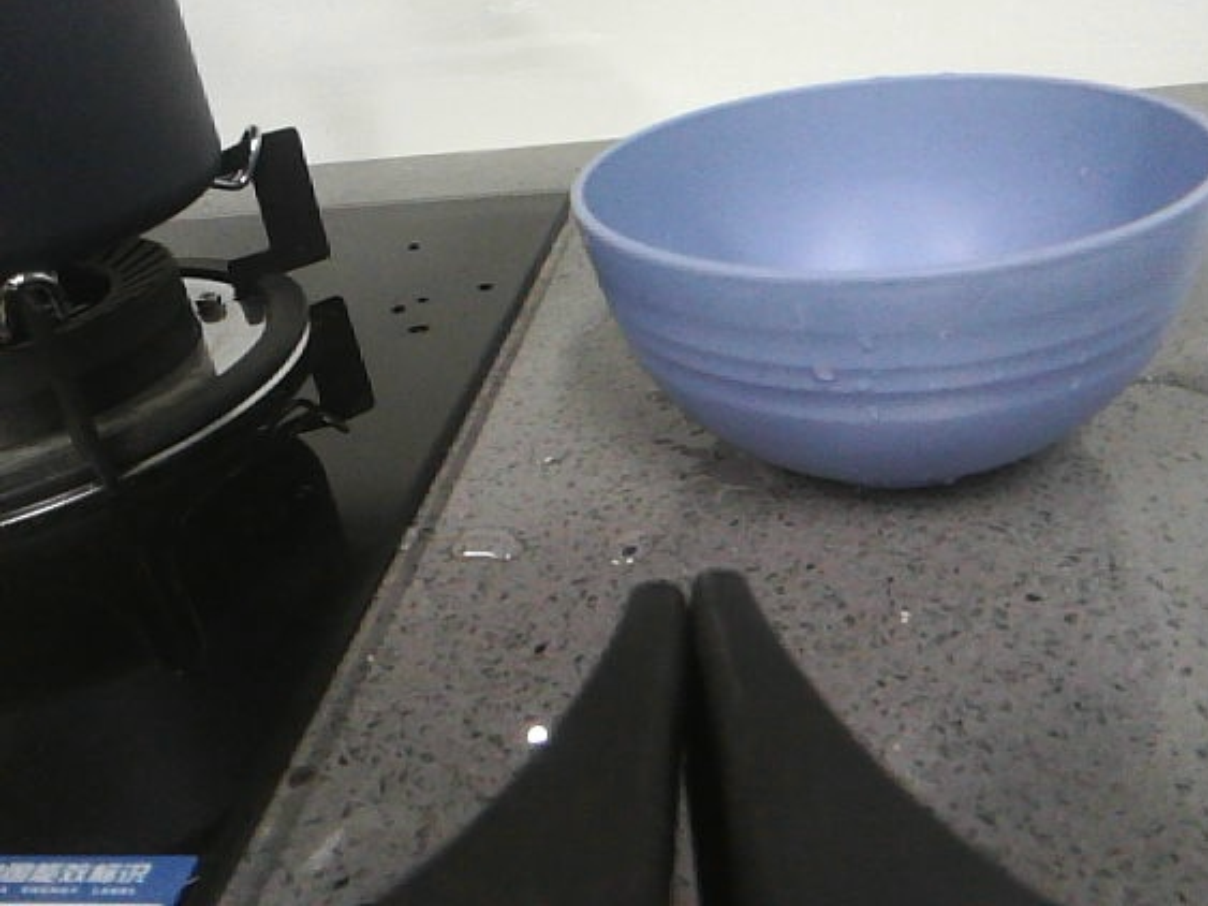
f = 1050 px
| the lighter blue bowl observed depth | 7 inches |
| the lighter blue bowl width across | 5 inches |
